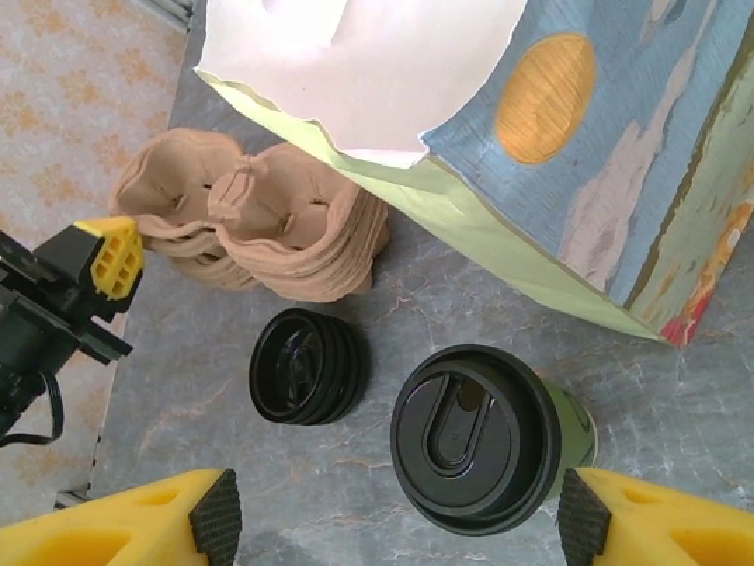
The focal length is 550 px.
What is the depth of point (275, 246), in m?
0.386
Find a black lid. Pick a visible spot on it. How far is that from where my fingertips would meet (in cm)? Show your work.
Where the fingertips would meet: at (398, 492), depth: about 9.3 cm
Black lid: at (476, 437), depth: about 24.6 cm
Forward = object depth - fingertip depth = 24.6 - 9.3 = 15.3 cm
Right of the fingertips: about 3.6 cm
Down from the fingertips: about 3.3 cm
Distance = sqrt(forward^2 + right^2 + down^2) = sqrt(15.3^2 + 3.6^2 + 3.3^2) = 16.1 cm
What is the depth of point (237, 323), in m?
0.568
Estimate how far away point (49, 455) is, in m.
0.710
